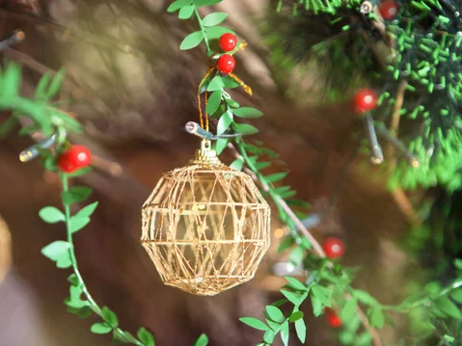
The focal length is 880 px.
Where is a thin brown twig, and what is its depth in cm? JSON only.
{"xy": [314, 245], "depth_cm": 43.9}
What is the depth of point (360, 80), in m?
0.440
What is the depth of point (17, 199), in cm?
57.8
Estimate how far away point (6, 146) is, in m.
0.574
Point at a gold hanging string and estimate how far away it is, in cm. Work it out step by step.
Location: (205, 93)
Endpoints: (199, 120), (246, 43)
Size in pixels = √((246 − 199)² + (120 − 43)²) = 90 px
Actual size ≈ 4.0 cm
Distance = focal length × actual size ÷ size in pixels = 880 × 4.0 ÷ 90 = 39.1 cm
